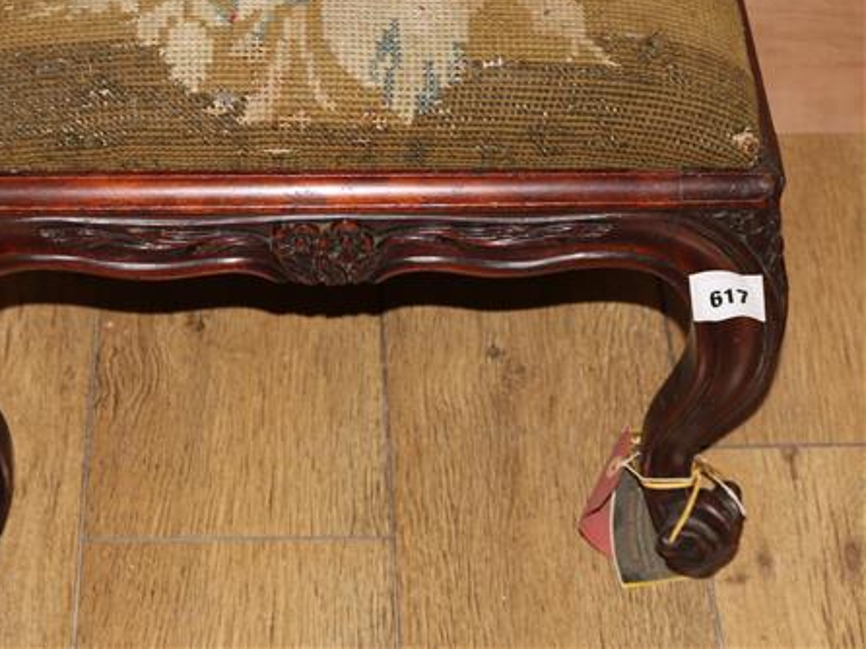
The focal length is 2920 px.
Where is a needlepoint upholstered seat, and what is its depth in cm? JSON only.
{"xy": [315, 61], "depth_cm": 153.5}
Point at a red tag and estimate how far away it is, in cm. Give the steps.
Location: (604, 498)
Opposite edges: (593, 546), (626, 428)
Apparent span = √((626 − 593)² + (546 − 428)²) = 123 px
True span ≈ 7.3 cm
Distance = focal length × true span ÷ apparent span = 2920 × 7.3 ÷ 123 = 173.3 cm
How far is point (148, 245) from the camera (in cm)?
157.0
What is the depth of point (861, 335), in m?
1.852
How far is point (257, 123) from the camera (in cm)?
153.5
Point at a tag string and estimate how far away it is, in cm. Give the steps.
Location: (684, 484)
Opposite edges: (622, 465), (742, 502)
Apparent span = √((742 − 622)² + (502 − 465)²) = 126 px
True span ≈ 7.4 cm
Distance = focal length × true span ÷ apparent span = 2920 × 7.4 ÷ 126 = 171.5 cm
